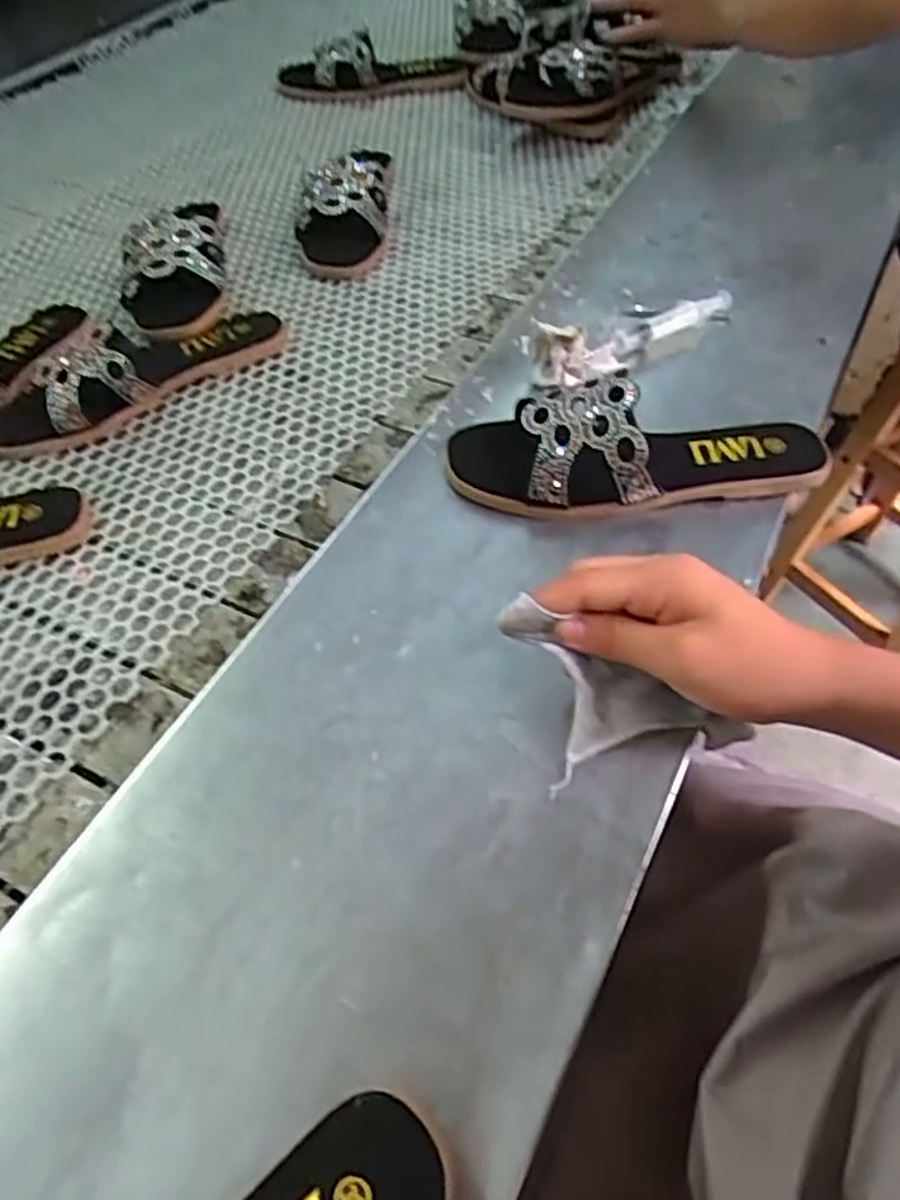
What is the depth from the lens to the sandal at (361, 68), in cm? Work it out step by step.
Opposite edges: (276, 80), (467, 64)
Real size parallel to the image plane ≈ 22.9 cm
Size in pixels = √((467 − 276)² + (80 − 64)²) = 192 px
Focal length ≈ 790 px
Depth = focal length × real size ÷ size in pixels = 790 × 22.9 ÷ 192 = 94.2 cm
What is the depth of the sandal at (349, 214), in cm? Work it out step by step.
Opposite edges: (348, 152), (347, 278)
Real size parallel to the image plane ≈ 12.1 cm
Size in pixels = √((348 − 347)² + (278 − 152)²) = 126 px
Depth = focal length × real size ÷ size in pixels = 790 × 12.1 ÷ 126 = 75.9 cm
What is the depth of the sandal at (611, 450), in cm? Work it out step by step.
Opposite edges: (446, 480), (824, 443)
Real size parallel to the image plane ≈ 23.8 cm
Size in pixels = √((824 − 446)² + (480 − 443)²) = 380 px
Depth = focal length × real size ÷ size in pixels = 790 × 23.8 ÷ 380 = 49.5 cm
